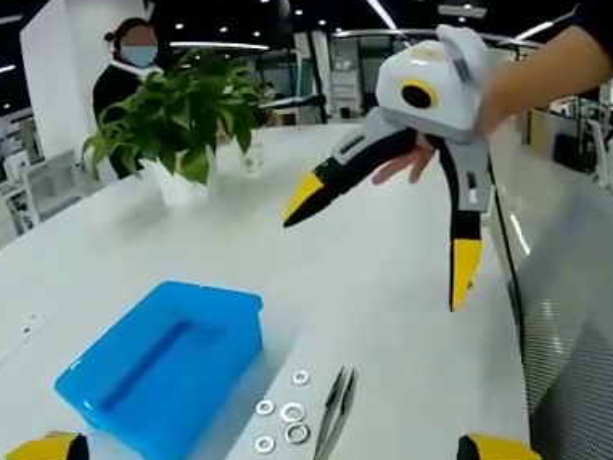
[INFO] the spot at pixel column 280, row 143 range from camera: 130.2 cm.
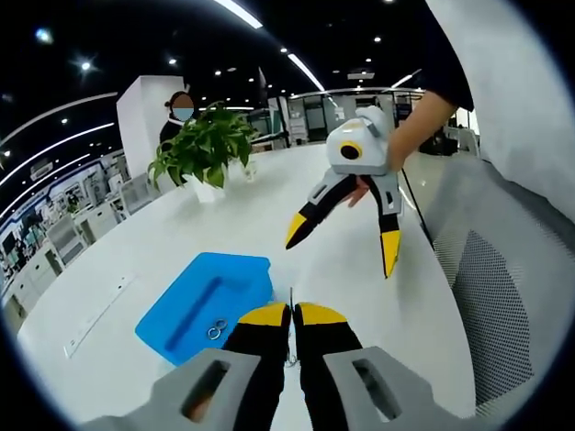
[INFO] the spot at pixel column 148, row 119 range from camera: 224.1 cm.
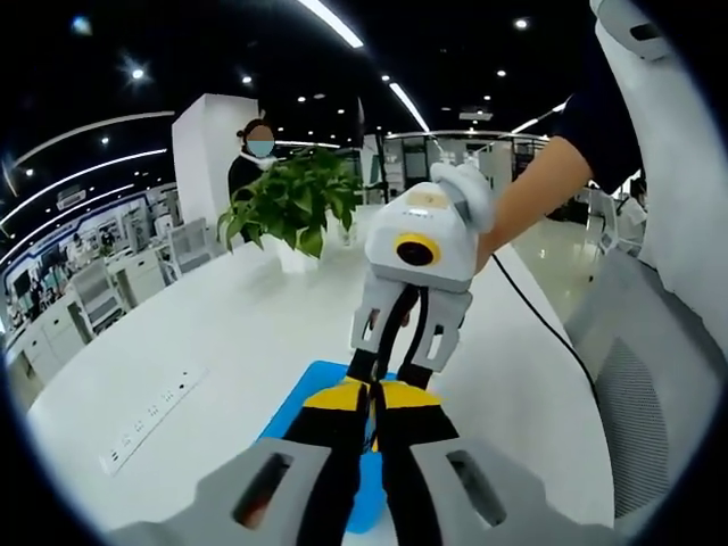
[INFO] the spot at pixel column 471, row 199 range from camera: 13.4 cm.
